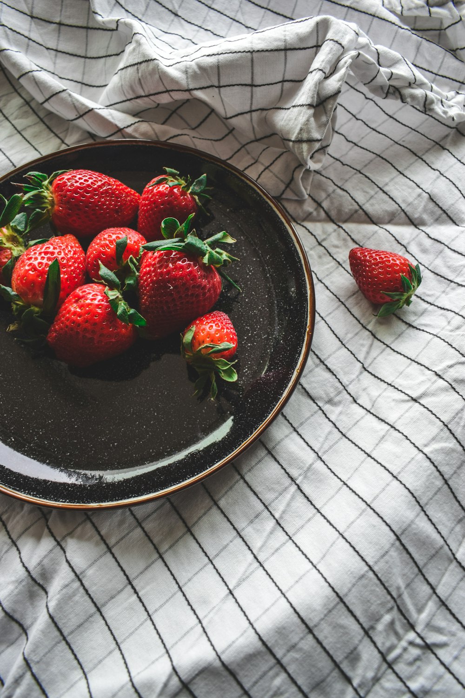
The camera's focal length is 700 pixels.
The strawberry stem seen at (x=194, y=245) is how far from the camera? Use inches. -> 10.4 in
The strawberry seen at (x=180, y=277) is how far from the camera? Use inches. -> 10.5 in
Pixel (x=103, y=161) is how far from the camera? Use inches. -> 12.6 in
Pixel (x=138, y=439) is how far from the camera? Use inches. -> 11.0 in
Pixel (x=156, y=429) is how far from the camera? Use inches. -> 11.0 in
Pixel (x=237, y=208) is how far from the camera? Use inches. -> 12.3 in
